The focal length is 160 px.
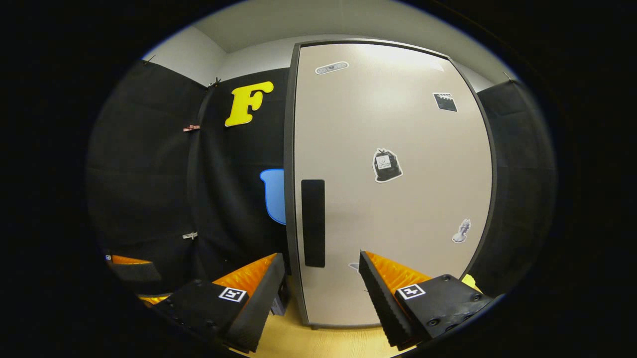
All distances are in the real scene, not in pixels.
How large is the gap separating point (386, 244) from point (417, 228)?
60mm

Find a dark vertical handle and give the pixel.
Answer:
(313, 223)

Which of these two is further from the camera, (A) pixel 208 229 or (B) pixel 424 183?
(A) pixel 208 229

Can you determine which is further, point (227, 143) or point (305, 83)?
point (227, 143)

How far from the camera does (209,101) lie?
2.313ft

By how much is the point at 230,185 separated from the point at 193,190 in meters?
0.244

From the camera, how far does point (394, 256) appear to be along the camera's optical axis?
22.8cm

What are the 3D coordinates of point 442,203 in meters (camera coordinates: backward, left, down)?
(-0.211, -0.207, 0.040)

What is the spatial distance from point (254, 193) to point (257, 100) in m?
0.552

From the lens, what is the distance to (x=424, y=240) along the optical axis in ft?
0.716

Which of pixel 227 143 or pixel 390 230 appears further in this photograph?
pixel 227 143

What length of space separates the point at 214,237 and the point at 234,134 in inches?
24.53

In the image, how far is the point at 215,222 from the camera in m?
0.682

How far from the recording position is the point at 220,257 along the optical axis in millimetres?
676

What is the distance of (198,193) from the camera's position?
26.25 inches

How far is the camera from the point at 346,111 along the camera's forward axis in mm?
232

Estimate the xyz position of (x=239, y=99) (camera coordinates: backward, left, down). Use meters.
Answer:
(-0.701, 0.448, -0.529)

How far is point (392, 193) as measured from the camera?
0.741 feet
